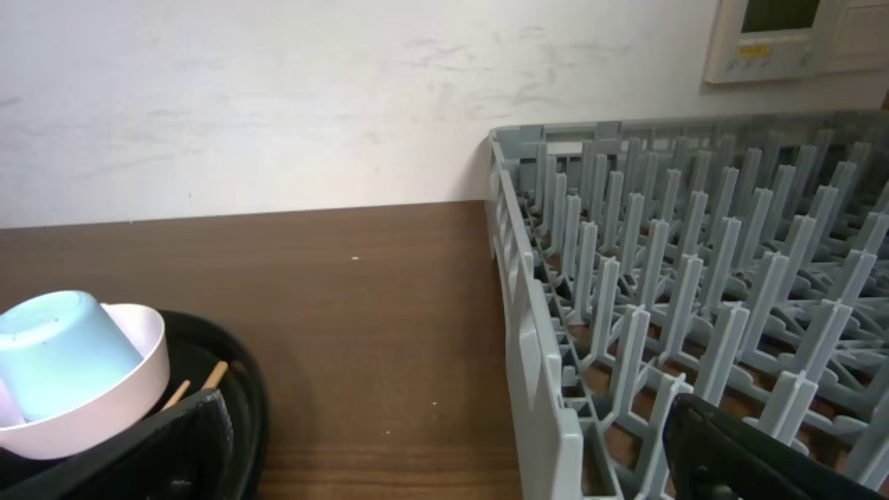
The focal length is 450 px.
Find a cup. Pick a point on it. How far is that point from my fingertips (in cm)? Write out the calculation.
Where the fingertips would meet: pixel (439, 413), depth ~ 9.5 cm
Cup: pixel (70, 354), depth ~ 28.4 cm
Ahead = object depth - fingertip depth = 28.4 - 9.5 = 18.9 cm
Right of the fingertips ~ -23.6 cm
Down from the fingertips ~ 3.3 cm
Straight-line distance = sqrt(ahead**2 + right**2 + down**2) = sqrt(18.9**2 + (-23.6)**2 + 3.3**2) = 30.4 cm
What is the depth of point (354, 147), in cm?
60.8
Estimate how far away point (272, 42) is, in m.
0.55
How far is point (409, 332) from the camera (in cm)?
39.5
